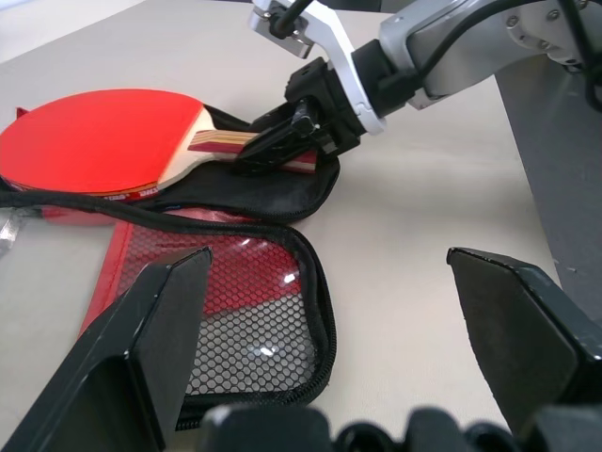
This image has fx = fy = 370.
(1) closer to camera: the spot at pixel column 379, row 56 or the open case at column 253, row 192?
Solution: The spot at pixel column 379, row 56.
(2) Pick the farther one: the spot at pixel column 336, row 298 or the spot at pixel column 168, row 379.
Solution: The spot at pixel column 336, row 298.
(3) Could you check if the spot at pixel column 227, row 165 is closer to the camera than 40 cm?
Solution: Yes.
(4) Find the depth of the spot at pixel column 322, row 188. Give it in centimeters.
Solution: 26.7 cm.
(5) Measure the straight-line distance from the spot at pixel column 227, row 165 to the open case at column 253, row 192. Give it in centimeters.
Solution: 3.9 cm.
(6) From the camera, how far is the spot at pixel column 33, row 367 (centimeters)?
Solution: 18.1 cm.
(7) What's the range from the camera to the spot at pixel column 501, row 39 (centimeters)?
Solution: 20.1 cm.
